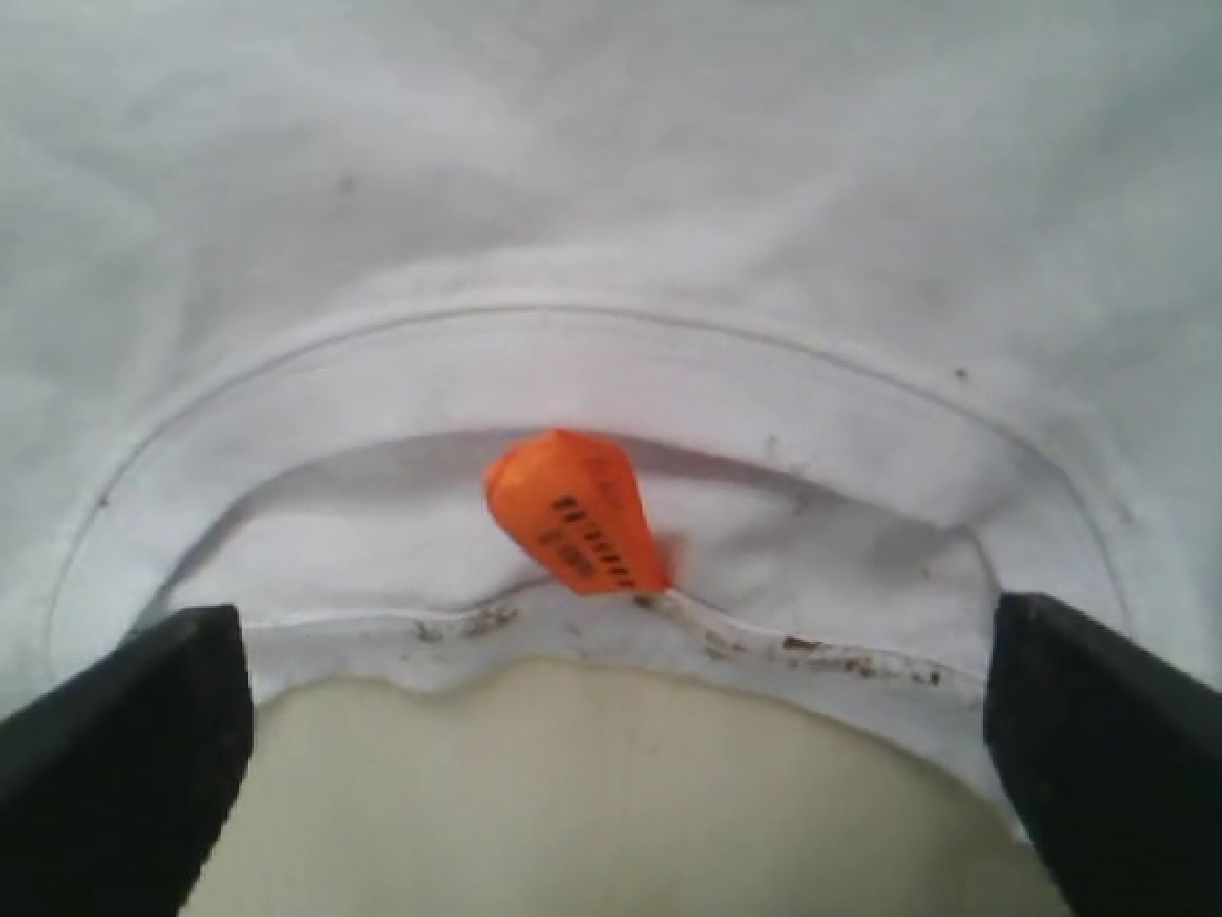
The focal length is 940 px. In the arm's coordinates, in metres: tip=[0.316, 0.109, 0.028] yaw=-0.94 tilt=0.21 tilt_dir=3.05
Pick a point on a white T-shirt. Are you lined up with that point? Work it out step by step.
White T-shirt: pixel (611, 190)
Spot straight below the gripper: (645, 528)
Offset right in the picture ≈ -0.008 m
Offset up in the picture ≈ 0.047 m
Picture right, in the arm's axes = (cos(yaw), sin(yaw)) = (cos(-0.94), sin(-0.94)) = (0.590, -0.808)
Picture up, in the arm's axes = (-sin(yaw), cos(yaw)) = (0.808, 0.590)
Move = offset right × picture right + offset up × picture up = -0.008 × (0.590, -0.808) + 0.047 × (0.808, 0.590) = (0.033, 0.034) m
Goal = tip + move = (0.316, 0.109) + (0.033, 0.034) = (0.349, 0.143) m
Distance to move = √(0.033² + 0.034²) = 0.047 m
Lined up (within 0.02 m)? 0.047 ≥ 0.02, so no
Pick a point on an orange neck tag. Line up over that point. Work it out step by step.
Orange neck tag: pixel (575, 512)
Spot straight below the gripper: (645, 528)
Offset right in the picture ≈ -0.009 m
Offset up in the picture ≈ 0.011 m
Picture right, in the arm's axes = (cos(yaw), sin(yaw)) = (cos(-0.94), sin(-0.94)) = (0.590, -0.808)
Picture up, in the arm's axes = (-sin(yaw), cos(yaw)) = (0.808, 0.590)
Move = offset right × picture right + offset up × picture up = -0.009 × (0.590, -0.808) + 0.011 × (0.808, 0.590) = (0.004, 0.014) m
Goal = tip + move = (0.316, 0.109) + (0.004, 0.014) = (0.320, 0.123) m
Distance to move = √(0.004² + 0.014²) = 0.015 m
Lined up before the move (within 0.02 m)? 0.015 < 0.02, so yes
